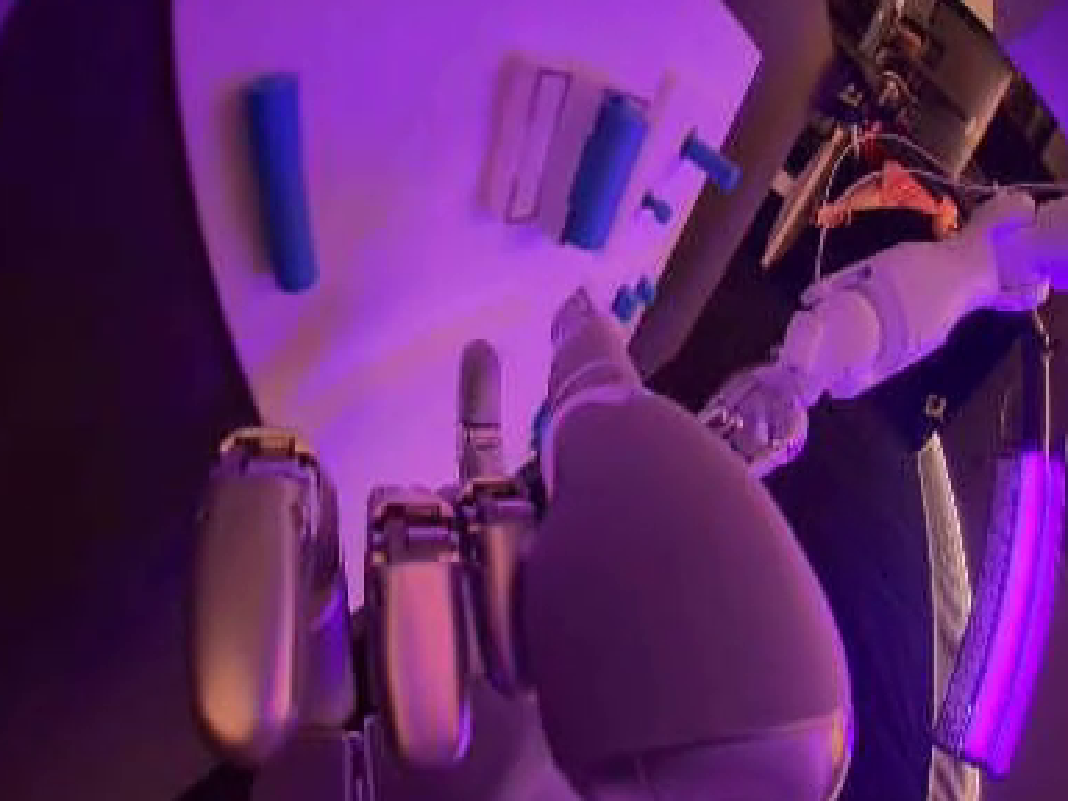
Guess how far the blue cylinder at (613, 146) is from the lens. Around 13.9 centimetres
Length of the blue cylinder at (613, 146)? Around 6.1 centimetres
